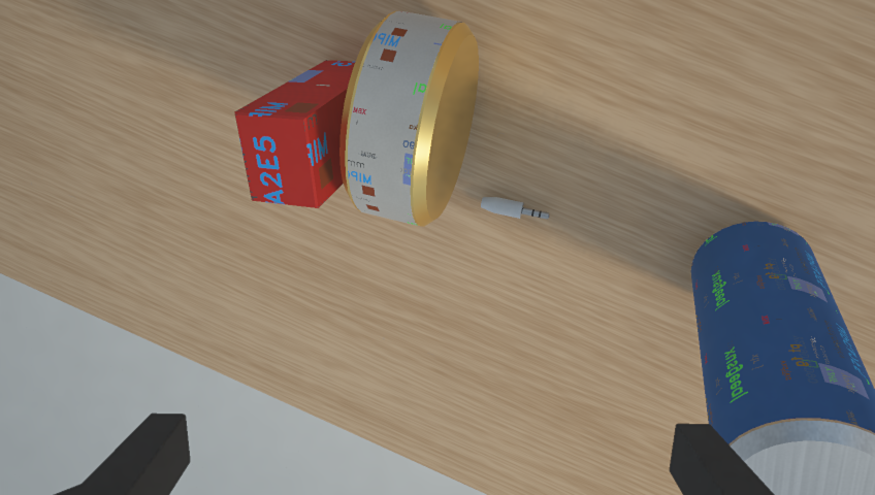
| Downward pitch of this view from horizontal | 56 deg |
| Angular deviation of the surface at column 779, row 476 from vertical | 90 deg |
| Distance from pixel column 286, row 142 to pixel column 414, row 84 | 5.5 centimetres |
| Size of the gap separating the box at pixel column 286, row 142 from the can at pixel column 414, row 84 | 0.8 centimetres |
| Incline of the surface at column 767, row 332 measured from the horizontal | 90 deg |
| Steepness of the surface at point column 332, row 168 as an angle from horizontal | 90 deg |
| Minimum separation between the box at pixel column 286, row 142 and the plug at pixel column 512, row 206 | 5.7 centimetres |
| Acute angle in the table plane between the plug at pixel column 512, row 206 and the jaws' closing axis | 4 deg |
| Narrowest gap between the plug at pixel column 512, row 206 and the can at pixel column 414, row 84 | 2.4 centimetres |
